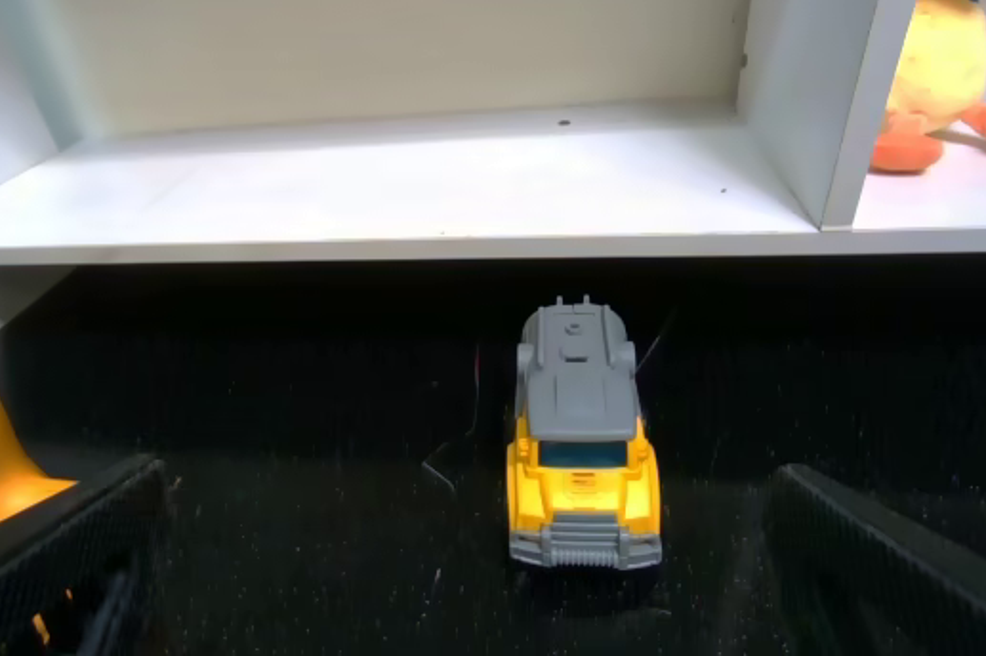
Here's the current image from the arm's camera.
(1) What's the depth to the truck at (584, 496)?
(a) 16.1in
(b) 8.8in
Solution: b
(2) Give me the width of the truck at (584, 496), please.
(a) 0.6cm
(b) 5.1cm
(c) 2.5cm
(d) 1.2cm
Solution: b
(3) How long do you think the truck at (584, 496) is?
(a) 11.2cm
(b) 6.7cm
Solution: a
